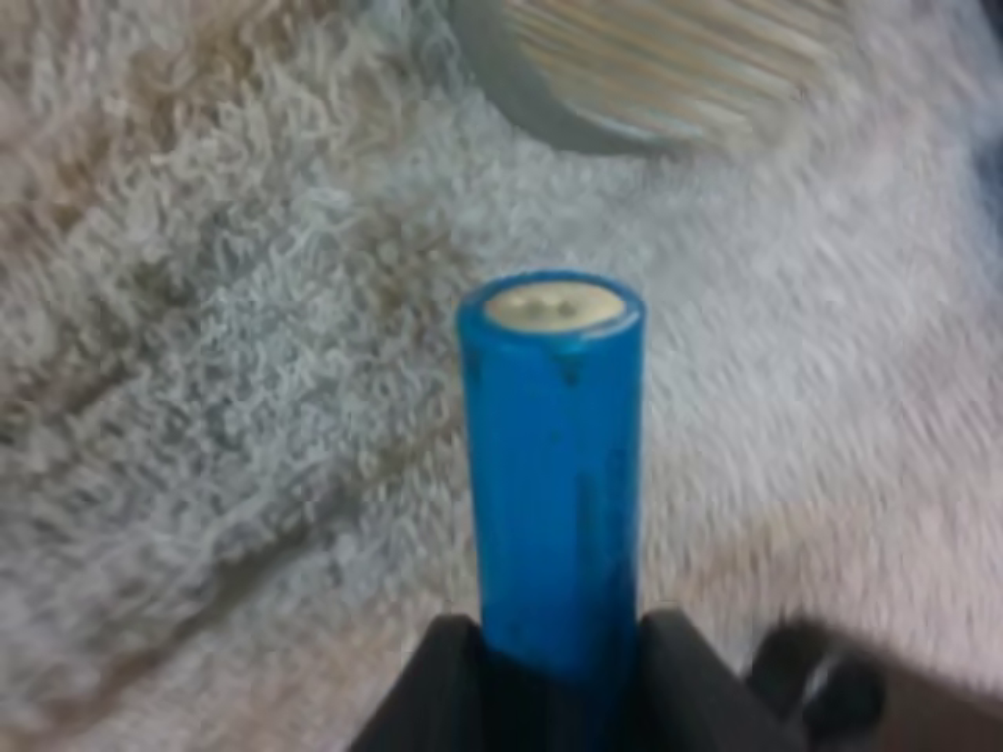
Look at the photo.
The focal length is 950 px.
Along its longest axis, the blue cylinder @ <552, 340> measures 3.5 centimetres.
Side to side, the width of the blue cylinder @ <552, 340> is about 1.4 centimetres.
